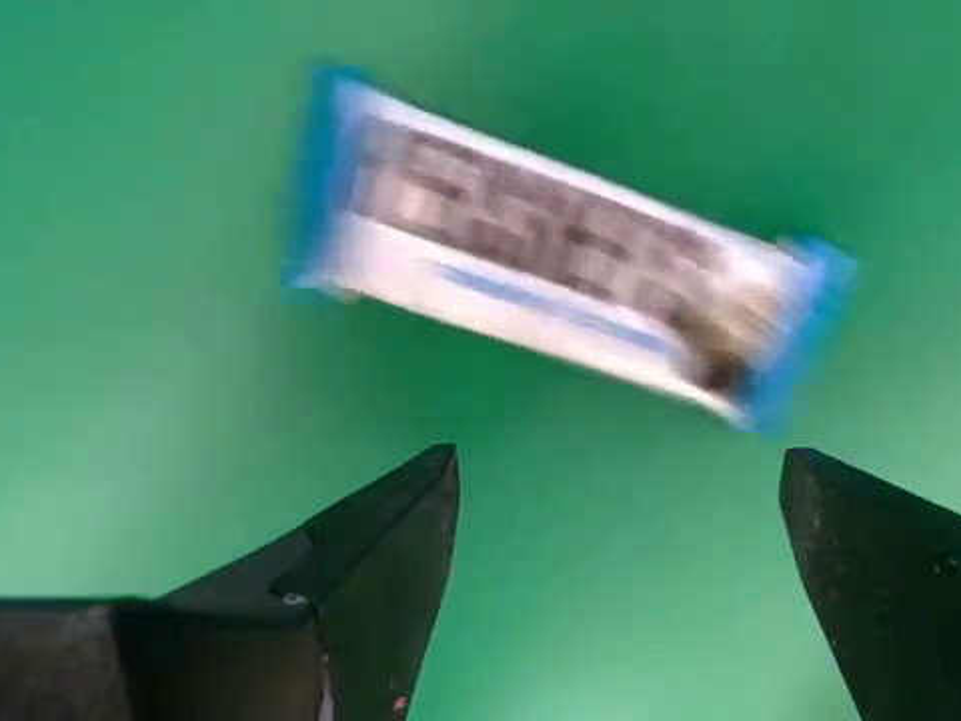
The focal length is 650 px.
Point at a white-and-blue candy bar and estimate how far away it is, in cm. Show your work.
Position in the image: (567, 271)
Edge pixels: (301, 169), (811, 355)
Apparent size = √((811 - 301)² + (355 - 169)²) = 543 px
True size ≈ 8.8 cm
Depth = focal length × true size / apparent size = 650 × 8.8 / 543 = 10.5 cm
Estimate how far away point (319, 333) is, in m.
0.106
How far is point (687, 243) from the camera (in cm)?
9.9
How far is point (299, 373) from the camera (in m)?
0.109
